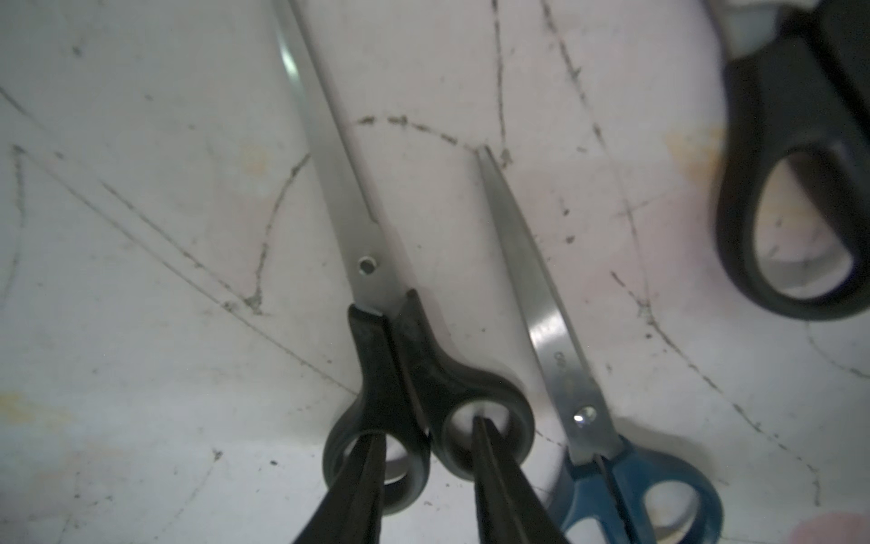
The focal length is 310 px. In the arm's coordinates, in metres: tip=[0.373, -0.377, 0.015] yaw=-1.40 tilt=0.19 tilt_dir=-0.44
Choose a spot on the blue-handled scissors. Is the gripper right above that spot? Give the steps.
Blue-handled scissors: pixel (611, 471)
Spot straight below the gripper: (430, 437)
Error right in the image ≈ 0.056 m
Error up in the image ≈ -0.010 m
Image right, in the arm's axes = (cos(yaw), sin(yaw)) = (cos(-1.40), sin(-1.40)) = (0.170, -0.985)
Image up, in the arm's axes = (-sin(yaw), cos(yaw)) = (0.985, 0.170)
Move = error right × image right + error up × image up = 0.056 × (0.170, -0.985) + (-0.010) × (0.985, 0.170) = (0.000, -0.057) m
Target = tip + move = (0.373, -0.377) + (0.000, -0.057) = (0.373, -0.434) m
Distance to move = √(0.000² + (-0.057)²) = 0.057 m
Lined up (within 0.02 m)? 0.057 ≥ 0.02, so no
